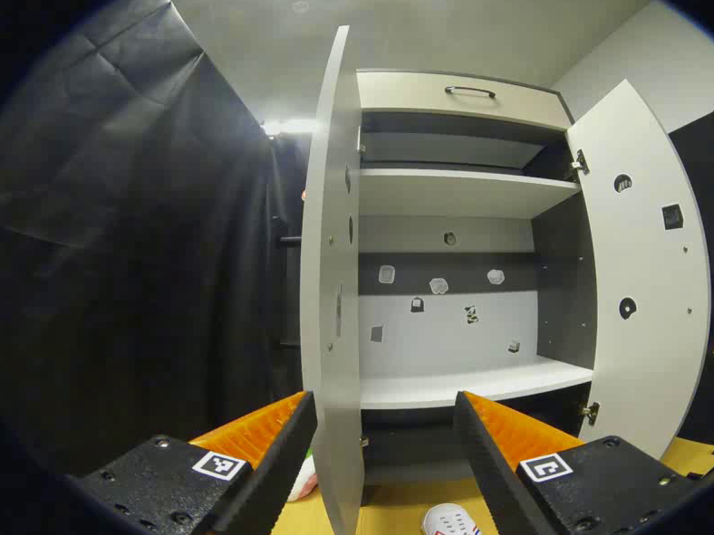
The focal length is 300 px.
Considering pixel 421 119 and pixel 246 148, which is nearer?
pixel 421 119

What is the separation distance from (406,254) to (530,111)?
52.3 centimetres

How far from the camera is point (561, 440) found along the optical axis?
0.240ft

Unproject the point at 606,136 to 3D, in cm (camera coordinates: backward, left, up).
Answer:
(-33.7, -46.6, 29.0)

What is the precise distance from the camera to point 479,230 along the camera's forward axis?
2.329 feet

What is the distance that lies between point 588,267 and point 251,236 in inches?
40.35

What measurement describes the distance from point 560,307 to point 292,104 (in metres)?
1.425

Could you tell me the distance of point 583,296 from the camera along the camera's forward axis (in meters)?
0.471

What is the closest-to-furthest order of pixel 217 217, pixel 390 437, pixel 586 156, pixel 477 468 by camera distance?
1. pixel 477 468
2. pixel 586 156
3. pixel 390 437
4. pixel 217 217

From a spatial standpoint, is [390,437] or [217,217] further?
[217,217]

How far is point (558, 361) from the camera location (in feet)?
1.777

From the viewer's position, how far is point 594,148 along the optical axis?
15.14 inches

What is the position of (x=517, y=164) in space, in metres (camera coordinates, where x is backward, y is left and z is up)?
(-0.687, -0.454, 0.340)

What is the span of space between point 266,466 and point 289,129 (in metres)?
1.346

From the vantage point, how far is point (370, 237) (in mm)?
731

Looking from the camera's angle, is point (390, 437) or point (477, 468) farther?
point (390, 437)

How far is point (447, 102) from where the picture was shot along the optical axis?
0.513m

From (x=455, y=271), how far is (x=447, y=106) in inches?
18.03

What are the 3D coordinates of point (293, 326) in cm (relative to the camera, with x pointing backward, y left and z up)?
(-98.0, 22.7, -23.3)

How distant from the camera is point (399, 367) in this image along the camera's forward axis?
0.701 metres

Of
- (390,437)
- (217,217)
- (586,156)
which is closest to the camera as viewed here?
(586,156)

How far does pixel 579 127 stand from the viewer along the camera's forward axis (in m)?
0.418

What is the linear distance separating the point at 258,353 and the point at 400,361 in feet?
1.732
